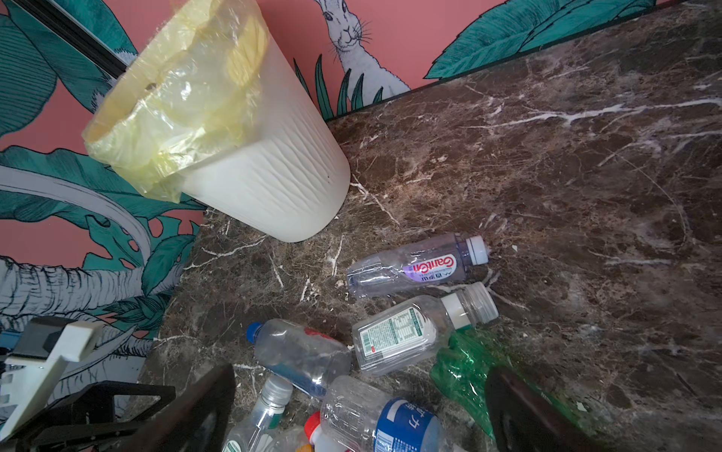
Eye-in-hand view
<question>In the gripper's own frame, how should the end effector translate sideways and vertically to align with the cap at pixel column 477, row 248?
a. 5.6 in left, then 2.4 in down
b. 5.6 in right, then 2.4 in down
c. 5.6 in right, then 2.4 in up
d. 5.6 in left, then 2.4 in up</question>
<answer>b. 5.6 in right, then 2.4 in down</answer>
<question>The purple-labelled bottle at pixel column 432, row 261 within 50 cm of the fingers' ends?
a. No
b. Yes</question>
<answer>b. Yes</answer>
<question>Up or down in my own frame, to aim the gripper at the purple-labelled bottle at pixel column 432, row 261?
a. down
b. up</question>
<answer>a. down</answer>
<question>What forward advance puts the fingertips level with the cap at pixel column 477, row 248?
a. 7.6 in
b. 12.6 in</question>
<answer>a. 7.6 in</answer>
